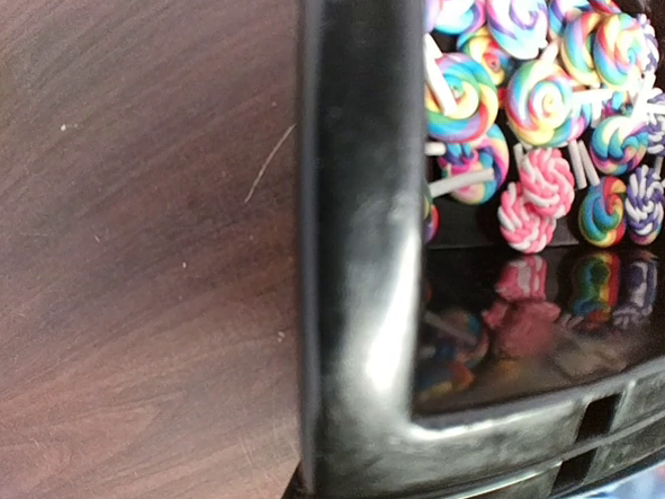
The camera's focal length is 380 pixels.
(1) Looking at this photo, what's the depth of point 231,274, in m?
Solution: About 0.15 m.
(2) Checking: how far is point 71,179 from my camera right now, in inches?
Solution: I'd estimate 6 in.
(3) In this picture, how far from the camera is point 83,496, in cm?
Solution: The camera is 16 cm from point 83,496.
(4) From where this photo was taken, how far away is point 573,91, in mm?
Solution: About 92 mm from the camera.
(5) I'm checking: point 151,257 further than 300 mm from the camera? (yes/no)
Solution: No
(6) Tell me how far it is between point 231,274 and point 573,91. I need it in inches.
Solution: It comes to 6 in.
